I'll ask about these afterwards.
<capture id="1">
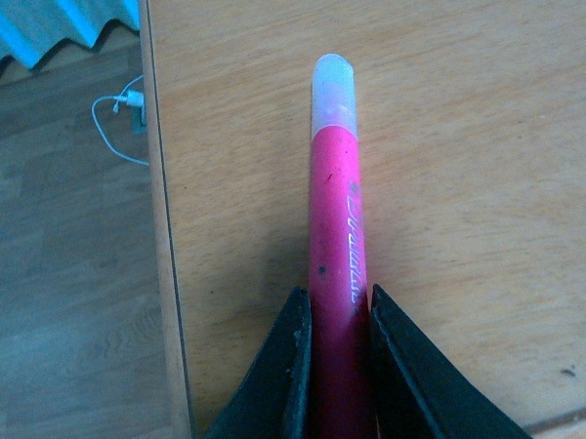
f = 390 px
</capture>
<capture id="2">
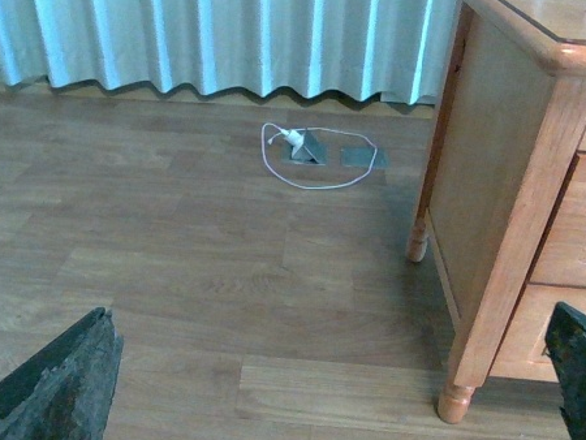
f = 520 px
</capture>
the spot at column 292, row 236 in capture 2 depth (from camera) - 43 inches
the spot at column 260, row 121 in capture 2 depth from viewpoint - 63 inches
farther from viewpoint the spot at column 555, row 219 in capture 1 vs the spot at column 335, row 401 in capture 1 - the spot at column 555, row 219 in capture 1
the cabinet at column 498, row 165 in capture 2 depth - 22 inches
